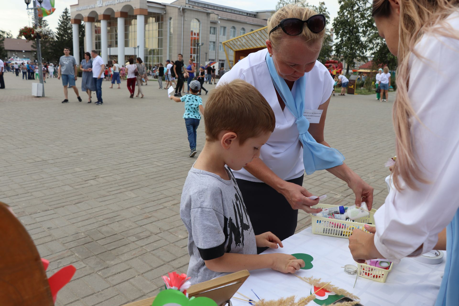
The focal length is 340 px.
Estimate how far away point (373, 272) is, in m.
1.421
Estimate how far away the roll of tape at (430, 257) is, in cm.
159.7
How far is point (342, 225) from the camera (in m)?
1.798
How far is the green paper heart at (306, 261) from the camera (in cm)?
156.5
